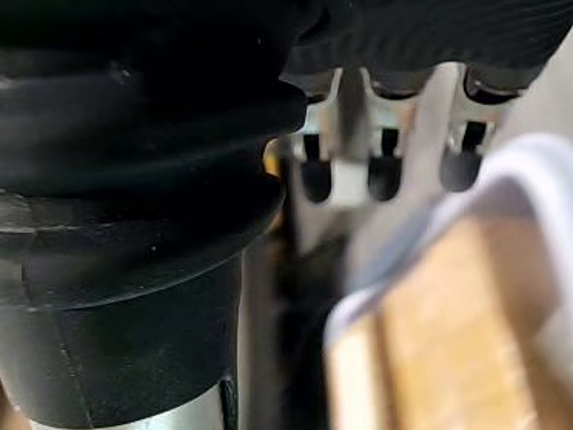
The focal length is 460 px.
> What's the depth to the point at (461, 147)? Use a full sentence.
The estimated depth of the point at (461, 147) from the camera is 6.2 inches.
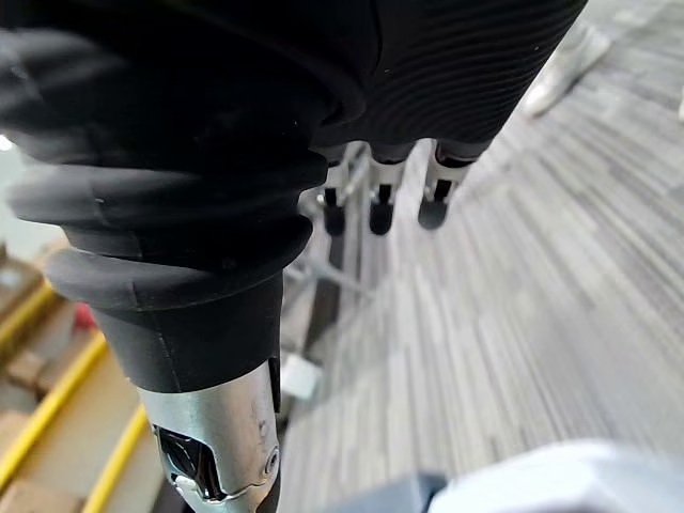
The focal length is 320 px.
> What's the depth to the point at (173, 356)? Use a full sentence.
The estimated depth of the point at (173, 356) from the camera is 2.7 inches.
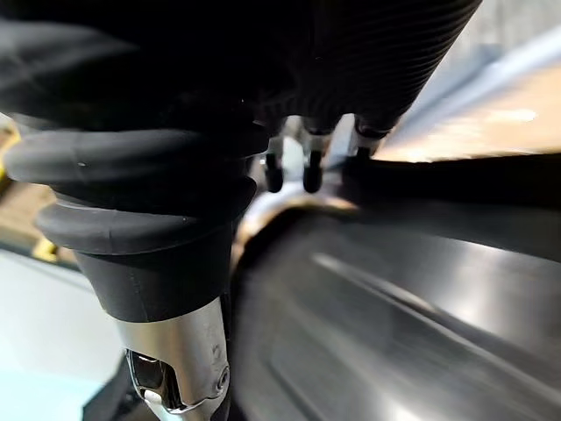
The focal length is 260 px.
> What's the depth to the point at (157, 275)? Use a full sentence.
The estimated depth of the point at (157, 275) from the camera is 2.7 inches.
